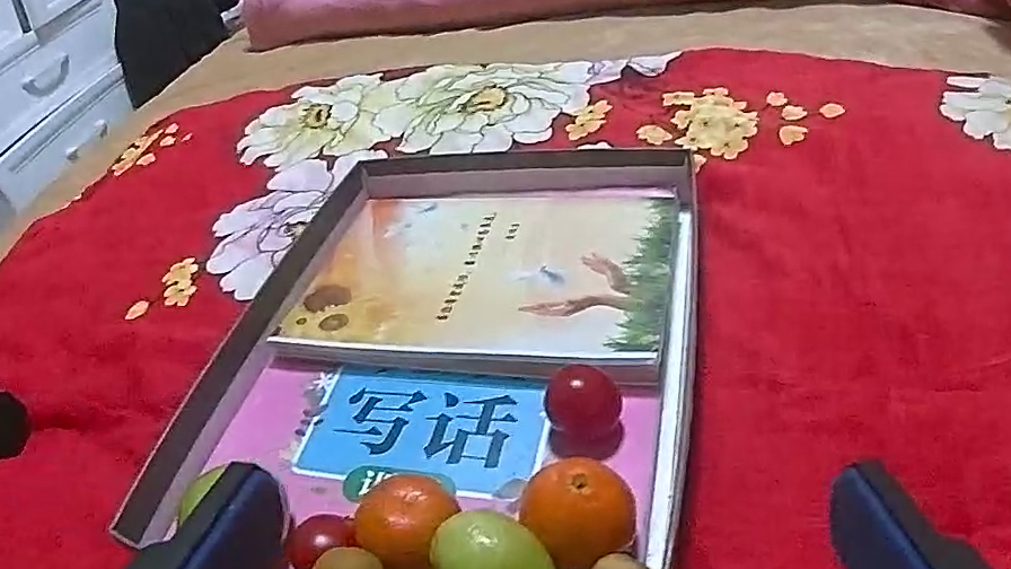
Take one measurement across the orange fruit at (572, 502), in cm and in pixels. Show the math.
True size: about 3.8 cm
Endpoints: (543, 466), (613, 551)
Apparent size = sqrt((613 - 543)^2 + (551 - 466)^2) = 110 px
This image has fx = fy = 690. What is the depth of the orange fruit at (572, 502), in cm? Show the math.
Depth = focal length * true size / apparent size = 690 * 3.8 / 110 = 23.8 cm
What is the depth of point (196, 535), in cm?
8.4
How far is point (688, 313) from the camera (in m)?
0.301
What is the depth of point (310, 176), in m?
0.500
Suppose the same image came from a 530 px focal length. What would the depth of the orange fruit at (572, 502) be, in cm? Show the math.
Depth = focal length * true size / apparent size = 530 * 3.8 / 110 = 18.3 cm
